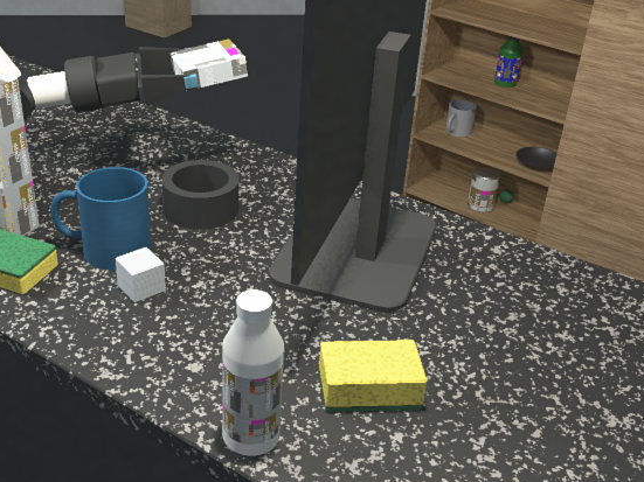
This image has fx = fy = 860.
Say how far point (9, 154) is from point (144, 195). I need it in inches.
roughly 6.8 inches
In this picture, how far from the camera is the block near (140, 274) (inches)?
About 38.0 inches.
The sponge near (371, 376) or point (28, 252), farther from camera?
Point (28, 252), by depth.
